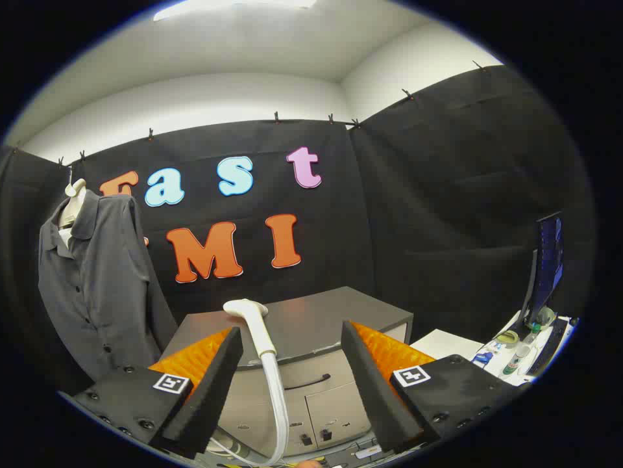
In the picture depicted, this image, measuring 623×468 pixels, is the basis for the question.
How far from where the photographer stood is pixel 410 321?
1.416ft

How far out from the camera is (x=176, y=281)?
38.90 inches

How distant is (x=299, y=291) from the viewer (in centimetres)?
124.9

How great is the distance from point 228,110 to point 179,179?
80.4 centimetres

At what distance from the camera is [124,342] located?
12.07 inches

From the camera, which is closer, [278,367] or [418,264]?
[278,367]

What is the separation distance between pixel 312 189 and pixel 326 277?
2.092 ft

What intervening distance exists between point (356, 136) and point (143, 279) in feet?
5.034

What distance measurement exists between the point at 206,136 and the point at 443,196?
140.6cm

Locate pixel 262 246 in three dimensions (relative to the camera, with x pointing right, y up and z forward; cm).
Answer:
(-27.6, -7.7, 117.8)

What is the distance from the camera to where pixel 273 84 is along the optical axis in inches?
57.86

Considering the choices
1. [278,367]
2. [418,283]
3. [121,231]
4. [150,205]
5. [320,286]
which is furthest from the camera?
[320,286]

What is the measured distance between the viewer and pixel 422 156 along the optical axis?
981 millimetres

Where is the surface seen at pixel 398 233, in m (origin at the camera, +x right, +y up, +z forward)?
(0.529, 0.011, 1.212)

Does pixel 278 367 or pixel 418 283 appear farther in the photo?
pixel 418 283

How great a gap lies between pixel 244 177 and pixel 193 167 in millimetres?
318

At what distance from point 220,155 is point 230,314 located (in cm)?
102.3

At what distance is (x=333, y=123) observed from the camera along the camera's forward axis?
1.373 metres

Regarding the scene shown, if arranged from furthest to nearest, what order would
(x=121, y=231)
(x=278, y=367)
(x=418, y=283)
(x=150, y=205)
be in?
(x=418, y=283) → (x=150, y=205) → (x=121, y=231) → (x=278, y=367)

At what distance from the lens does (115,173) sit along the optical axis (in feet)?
2.756

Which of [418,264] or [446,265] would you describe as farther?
[418,264]

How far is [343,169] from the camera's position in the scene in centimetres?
137.4

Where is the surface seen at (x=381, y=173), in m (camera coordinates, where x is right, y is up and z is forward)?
(0.450, 0.434, 1.247)
